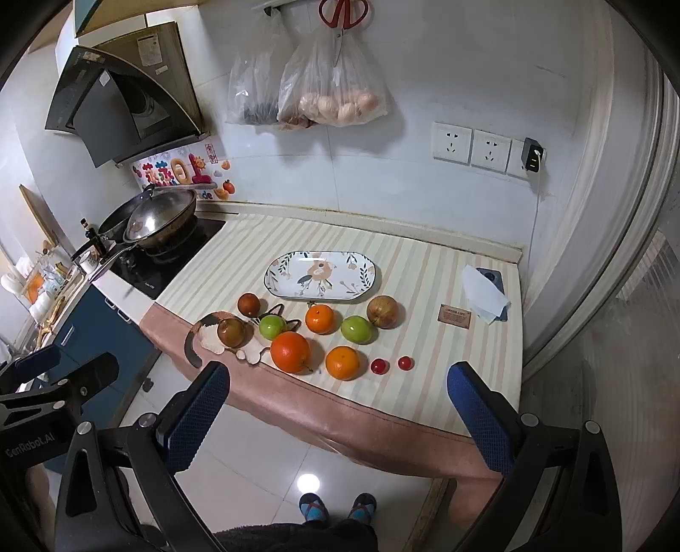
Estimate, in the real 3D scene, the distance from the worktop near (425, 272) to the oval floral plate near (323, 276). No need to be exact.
Around 25 cm
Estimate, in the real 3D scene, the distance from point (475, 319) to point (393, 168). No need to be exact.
Around 40 cm
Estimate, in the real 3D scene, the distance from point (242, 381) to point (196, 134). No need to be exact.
Around 71 cm
